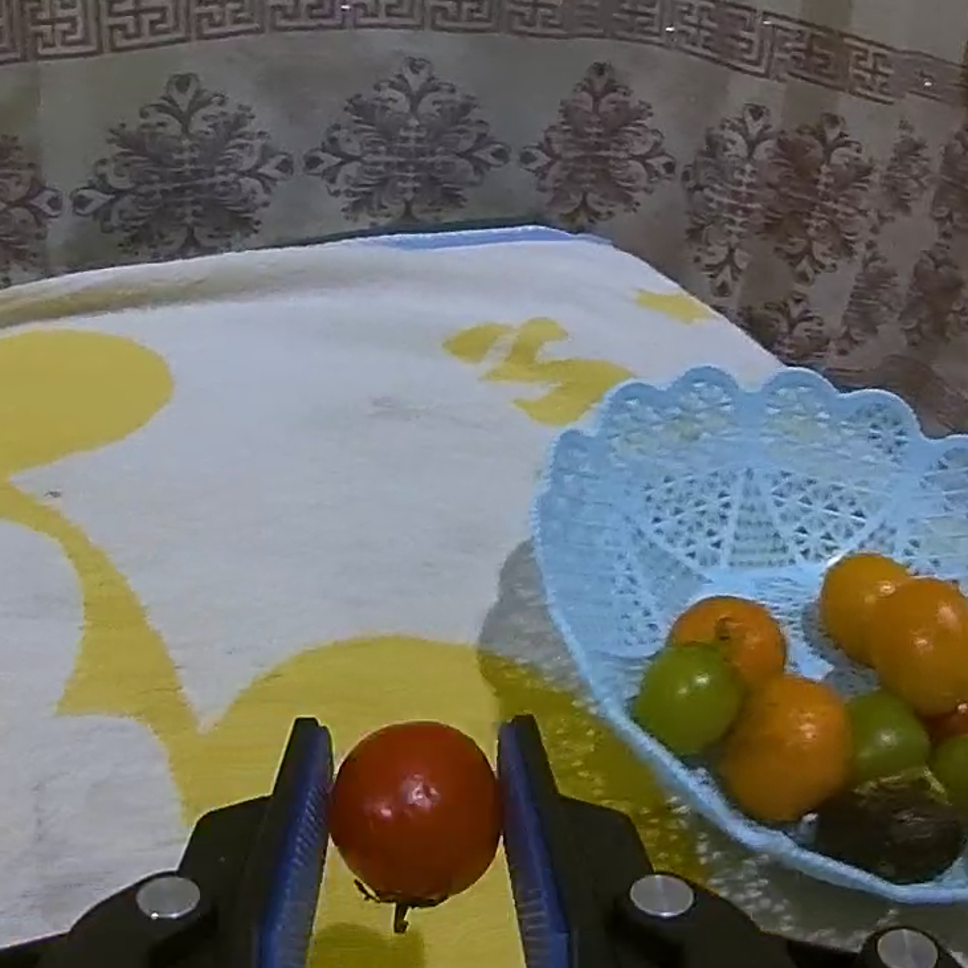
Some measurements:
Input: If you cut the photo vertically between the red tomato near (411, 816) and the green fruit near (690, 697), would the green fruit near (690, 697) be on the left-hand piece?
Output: No
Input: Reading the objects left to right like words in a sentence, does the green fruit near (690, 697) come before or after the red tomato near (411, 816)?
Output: After
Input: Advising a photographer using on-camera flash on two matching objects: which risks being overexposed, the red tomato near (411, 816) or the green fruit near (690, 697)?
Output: The red tomato
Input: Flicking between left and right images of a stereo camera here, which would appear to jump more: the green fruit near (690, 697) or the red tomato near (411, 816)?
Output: The red tomato
